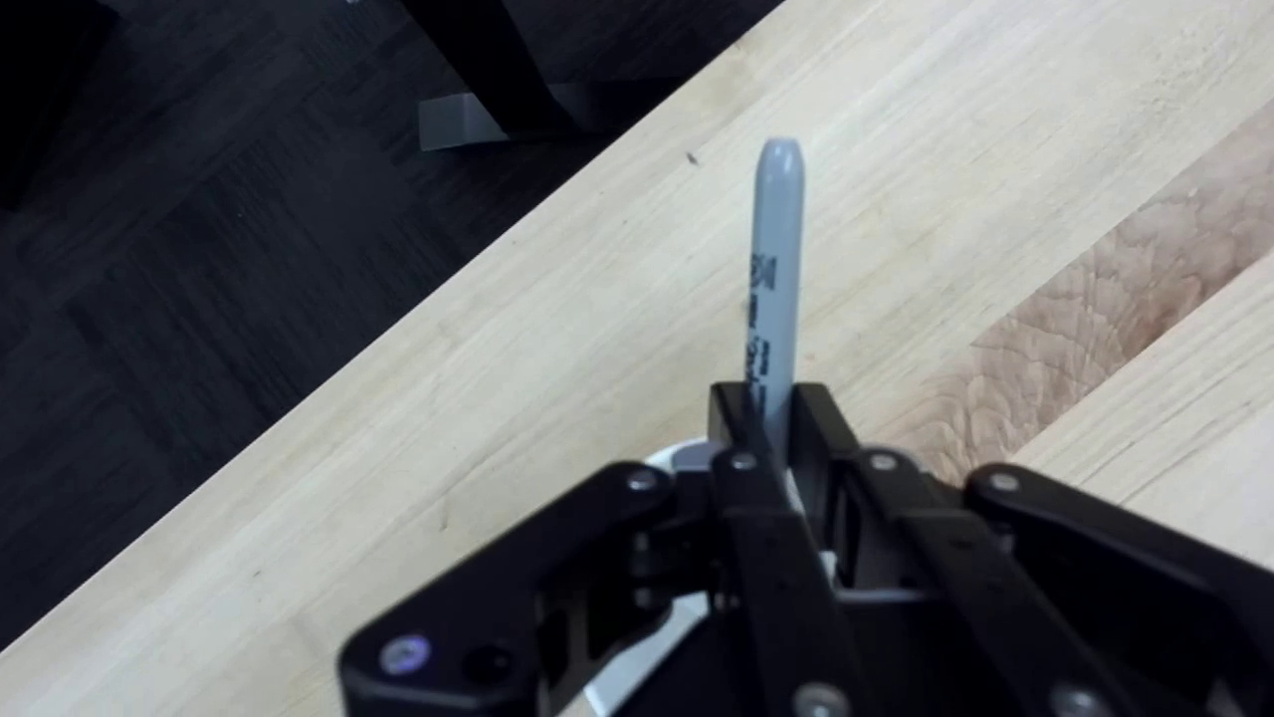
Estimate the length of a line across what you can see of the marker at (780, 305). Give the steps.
Actual size ≈ 1.1 cm
Edges: (748, 304), (798, 307)
Size in the image = √((798 - 748)² + (307 - 304)²) = 50 px
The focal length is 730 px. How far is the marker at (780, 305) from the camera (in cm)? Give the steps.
Distance from the camera = focal length × actual size / size in the image = 730 × 1.1 / 50 = 16.1 cm
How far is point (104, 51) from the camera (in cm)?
129.4
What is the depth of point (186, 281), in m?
1.258
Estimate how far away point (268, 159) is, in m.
1.253
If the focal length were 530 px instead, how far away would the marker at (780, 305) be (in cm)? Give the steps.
Distance from the camera = focal length × actual size / size in the image = 530 × 1.1 / 50 = 11.7 cm
